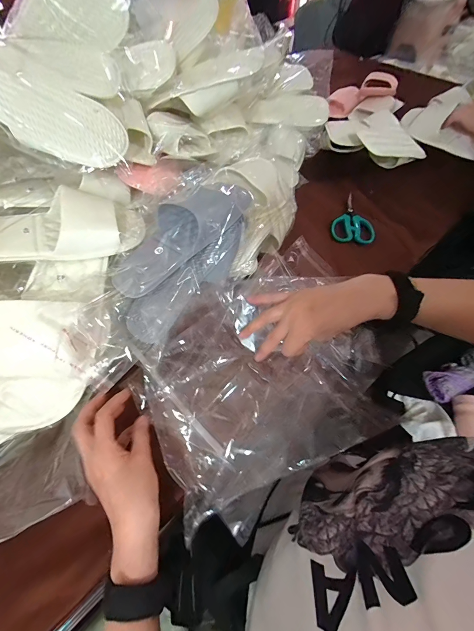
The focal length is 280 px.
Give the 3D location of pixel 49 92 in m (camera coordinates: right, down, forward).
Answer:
(-0.254, -0.303, 0.381)

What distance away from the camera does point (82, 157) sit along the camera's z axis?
14.69 inches

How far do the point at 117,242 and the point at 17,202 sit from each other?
0.464 feet

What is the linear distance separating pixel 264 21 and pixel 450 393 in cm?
143.7

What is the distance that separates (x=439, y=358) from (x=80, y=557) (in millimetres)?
841

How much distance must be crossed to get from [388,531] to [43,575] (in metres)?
0.334

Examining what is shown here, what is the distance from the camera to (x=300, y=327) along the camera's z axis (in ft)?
1.114

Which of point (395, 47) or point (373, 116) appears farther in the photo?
point (395, 47)

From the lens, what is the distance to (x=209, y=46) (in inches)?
20.28

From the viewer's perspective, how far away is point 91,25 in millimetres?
460

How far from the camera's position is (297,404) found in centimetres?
36.7

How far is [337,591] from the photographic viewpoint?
0.203m

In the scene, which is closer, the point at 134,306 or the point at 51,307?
the point at 51,307

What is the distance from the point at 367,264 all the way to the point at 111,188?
472 millimetres

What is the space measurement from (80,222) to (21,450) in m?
0.302

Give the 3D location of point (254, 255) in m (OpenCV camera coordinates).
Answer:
(0.029, -0.097, 0.457)

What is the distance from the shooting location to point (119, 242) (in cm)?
40.8

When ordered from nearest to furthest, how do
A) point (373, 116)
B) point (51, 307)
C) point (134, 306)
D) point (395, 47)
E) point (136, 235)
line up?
1. point (51, 307)
2. point (134, 306)
3. point (136, 235)
4. point (373, 116)
5. point (395, 47)

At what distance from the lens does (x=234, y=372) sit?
15.52 inches

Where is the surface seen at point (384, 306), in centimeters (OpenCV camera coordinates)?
(16.8, -1.1, 31.9)

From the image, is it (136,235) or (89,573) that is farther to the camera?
(136,235)

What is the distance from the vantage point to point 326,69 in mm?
694

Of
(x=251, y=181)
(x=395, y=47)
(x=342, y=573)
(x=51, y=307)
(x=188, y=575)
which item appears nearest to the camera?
(x=342, y=573)
